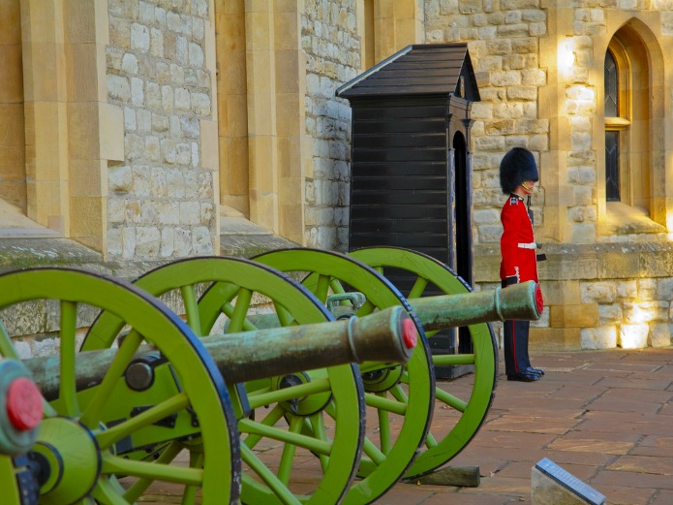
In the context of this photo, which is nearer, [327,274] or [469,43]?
[327,274]

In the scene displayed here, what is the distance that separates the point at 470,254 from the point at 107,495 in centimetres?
1136

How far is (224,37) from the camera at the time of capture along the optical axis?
1590 centimetres

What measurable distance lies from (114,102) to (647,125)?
31.1ft

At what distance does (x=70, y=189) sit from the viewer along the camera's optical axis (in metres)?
11.5

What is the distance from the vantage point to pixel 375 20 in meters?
19.9

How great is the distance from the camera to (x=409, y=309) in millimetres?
7518

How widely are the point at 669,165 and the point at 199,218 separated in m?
7.64

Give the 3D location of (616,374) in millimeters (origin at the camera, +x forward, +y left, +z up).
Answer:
(16124, -1913, -834)

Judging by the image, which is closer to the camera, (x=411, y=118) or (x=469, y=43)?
(x=411, y=118)

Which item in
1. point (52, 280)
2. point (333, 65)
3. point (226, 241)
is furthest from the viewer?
point (333, 65)

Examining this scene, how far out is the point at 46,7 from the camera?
11347mm

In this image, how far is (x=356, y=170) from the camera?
53.3 feet

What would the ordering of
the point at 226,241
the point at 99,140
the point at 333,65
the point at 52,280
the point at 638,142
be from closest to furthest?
1. the point at 52,280
2. the point at 99,140
3. the point at 226,241
4. the point at 333,65
5. the point at 638,142

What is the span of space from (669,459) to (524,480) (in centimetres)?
106

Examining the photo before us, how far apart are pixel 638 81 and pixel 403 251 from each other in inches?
446

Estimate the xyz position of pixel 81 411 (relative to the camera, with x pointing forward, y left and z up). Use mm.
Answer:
(6229, 672, -419)

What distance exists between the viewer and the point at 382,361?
206 inches

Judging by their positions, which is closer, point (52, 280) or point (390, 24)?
point (52, 280)

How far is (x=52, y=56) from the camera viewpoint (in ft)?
37.2

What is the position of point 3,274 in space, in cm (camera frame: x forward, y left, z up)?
(557, 79, -5)

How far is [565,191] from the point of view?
64.0ft

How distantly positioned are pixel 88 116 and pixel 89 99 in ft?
0.28
